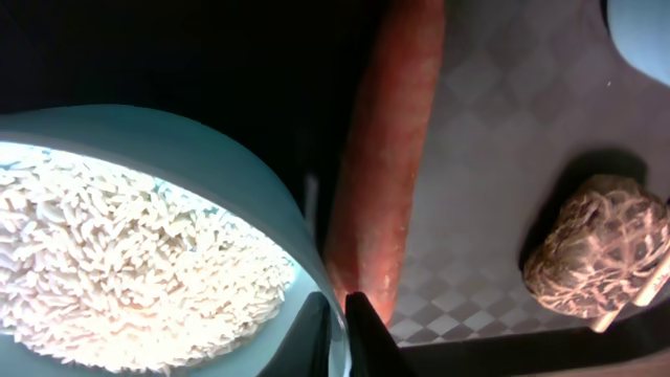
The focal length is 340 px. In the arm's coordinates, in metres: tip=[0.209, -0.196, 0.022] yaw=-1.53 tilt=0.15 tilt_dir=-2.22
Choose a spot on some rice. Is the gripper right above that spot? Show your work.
Rice: pixel (144, 281)
Where the gripper would land: (329, 275)
Offset right in the picture ≈ -0.059 m
Offset up in the picture ≈ -0.005 m
Picture right, in the arm's axes = (cos(yaw), sin(yaw)) = (cos(-1.53), sin(-1.53)) = (0.041, -0.999)
Picture up, in the arm's axes = (-sin(yaw), cos(yaw)) = (0.999, 0.041)
Move = offset right × picture right + offset up × picture up = -0.059 × (0.041, -0.999) + (-0.005) × (0.999, 0.041) = (-0.007, 0.059) m
New position = tip + move = (0.209, -0.196) + (-0.007, 0.059) = (0.202, -0.137) m
Distance to move = √((-0.007)² + 0.059²) = 0.059 m
Lined up (within 0.02 m)? 0.059 ≥ 0.02, so no
